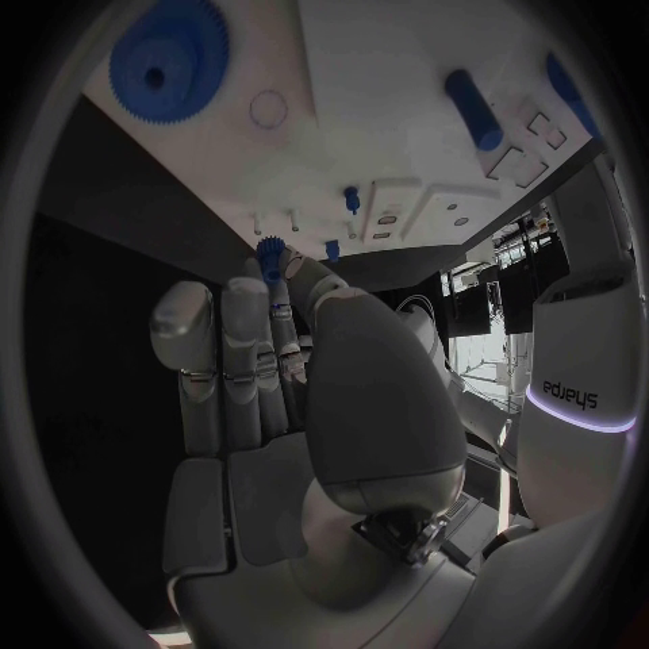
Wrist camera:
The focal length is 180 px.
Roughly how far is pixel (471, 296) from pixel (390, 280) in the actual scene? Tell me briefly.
I get 121.7 centimetres.

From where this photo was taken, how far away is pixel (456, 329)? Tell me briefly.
Approximately 130.1 centimetres.

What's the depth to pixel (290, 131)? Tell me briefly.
9.5 centimetres or so.

